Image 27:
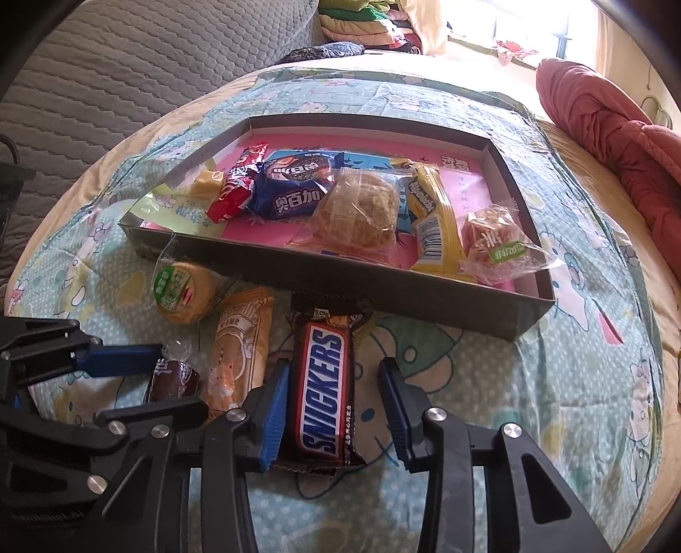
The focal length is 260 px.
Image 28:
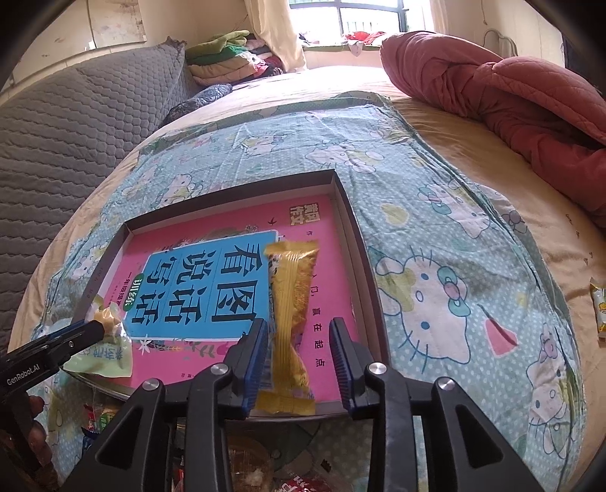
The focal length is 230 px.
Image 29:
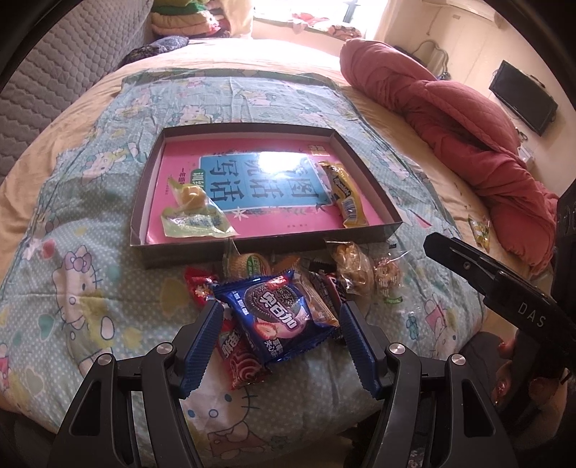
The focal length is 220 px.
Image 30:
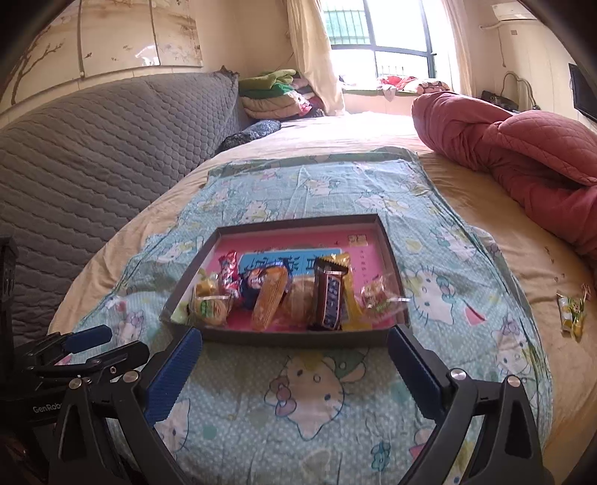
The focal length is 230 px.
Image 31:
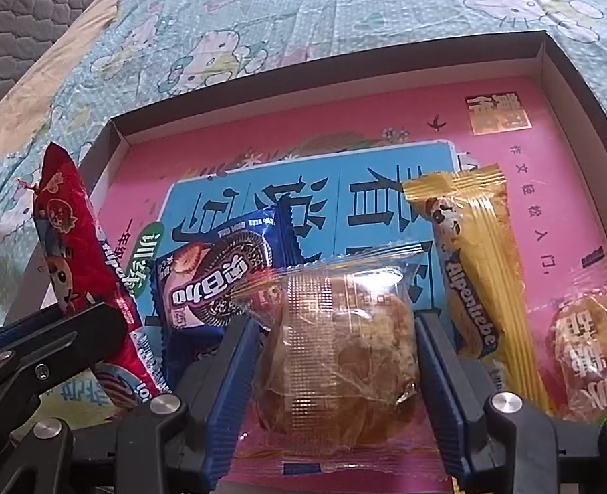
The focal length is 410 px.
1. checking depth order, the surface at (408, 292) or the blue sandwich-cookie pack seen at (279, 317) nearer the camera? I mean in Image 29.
The blue sandwich-cookie pack seen at (279, 317)
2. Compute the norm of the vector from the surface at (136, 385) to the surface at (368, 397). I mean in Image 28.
Approx. 186 millimetres
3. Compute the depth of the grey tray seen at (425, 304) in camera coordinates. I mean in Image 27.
Approx. 124 millimetres
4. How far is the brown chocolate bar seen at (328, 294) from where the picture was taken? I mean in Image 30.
Approx. 235 millimetres
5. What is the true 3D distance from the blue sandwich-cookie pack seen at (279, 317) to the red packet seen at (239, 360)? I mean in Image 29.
Approx. 44 millimetres
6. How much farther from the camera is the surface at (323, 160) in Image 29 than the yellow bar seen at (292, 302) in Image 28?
206 millimetres
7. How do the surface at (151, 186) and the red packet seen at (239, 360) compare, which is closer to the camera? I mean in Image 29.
The red packet seen at (239, 360)
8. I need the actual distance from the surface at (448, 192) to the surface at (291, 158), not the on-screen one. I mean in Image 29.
Approx. 407 millimetres
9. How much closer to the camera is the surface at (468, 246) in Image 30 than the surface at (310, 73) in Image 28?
702 millimetres
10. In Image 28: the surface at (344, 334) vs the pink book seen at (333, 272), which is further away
The pink book seen at (333, 272)
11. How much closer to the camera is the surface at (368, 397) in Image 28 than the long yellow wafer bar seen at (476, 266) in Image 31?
50 millimetres
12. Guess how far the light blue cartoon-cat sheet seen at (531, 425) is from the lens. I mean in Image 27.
Approx. 93 millimetres
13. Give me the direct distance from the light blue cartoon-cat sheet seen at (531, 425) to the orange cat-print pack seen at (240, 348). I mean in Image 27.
Approx. 150 millimetres
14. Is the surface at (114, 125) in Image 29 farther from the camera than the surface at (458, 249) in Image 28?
Yes
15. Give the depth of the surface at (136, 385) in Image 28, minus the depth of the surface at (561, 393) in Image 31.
48 millimetres
